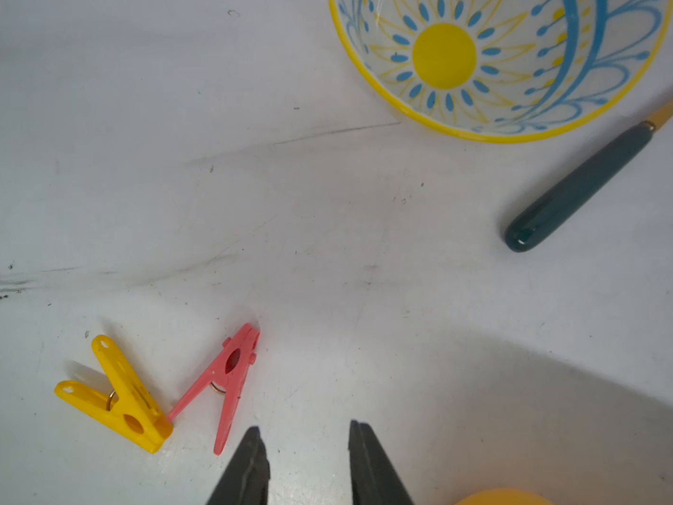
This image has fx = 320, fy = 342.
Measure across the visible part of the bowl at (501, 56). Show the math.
Real size: about 10.7 cm
Edge pixels: (349, 56), (654, 56)
Size in pixels = 654 - 349 = 305 px
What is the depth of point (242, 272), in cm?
15.8
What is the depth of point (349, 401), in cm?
15.4
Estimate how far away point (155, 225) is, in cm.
16.0
